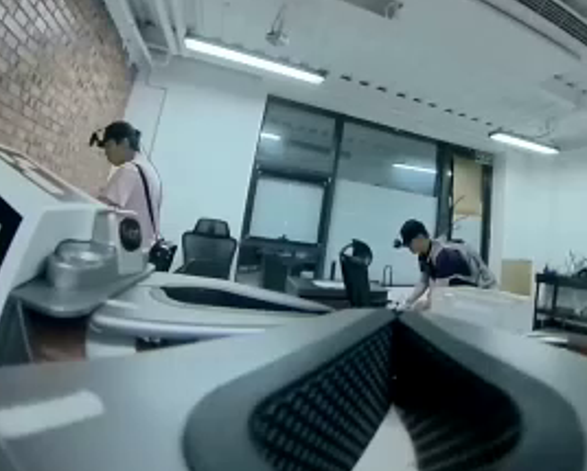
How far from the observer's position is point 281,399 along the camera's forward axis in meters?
0.074

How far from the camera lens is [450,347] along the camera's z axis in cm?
8.5

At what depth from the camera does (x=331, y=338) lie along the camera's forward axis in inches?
3.59

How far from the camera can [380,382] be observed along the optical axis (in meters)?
0.103

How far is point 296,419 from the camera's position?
0.080 metres

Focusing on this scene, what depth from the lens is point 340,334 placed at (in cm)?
9.3
